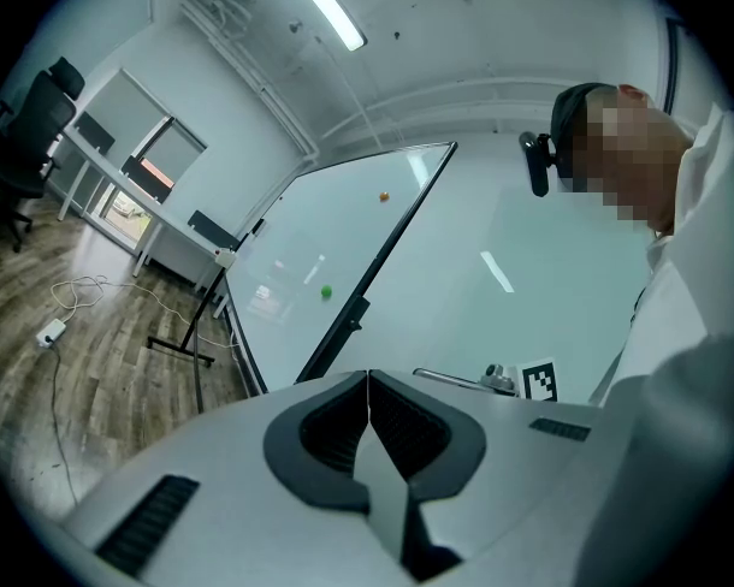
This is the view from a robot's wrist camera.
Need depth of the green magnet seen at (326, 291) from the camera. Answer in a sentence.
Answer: I'd estimate 41.4 centimetres.
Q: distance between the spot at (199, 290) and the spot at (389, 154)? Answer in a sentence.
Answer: My estimate is 306.4 centimetres.
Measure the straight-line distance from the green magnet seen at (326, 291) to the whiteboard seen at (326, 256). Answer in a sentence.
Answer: The distance is about 11.2 centimetres.
